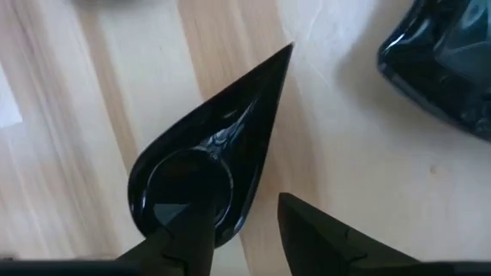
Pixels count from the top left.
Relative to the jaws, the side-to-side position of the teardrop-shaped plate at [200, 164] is 1.8 cm left.
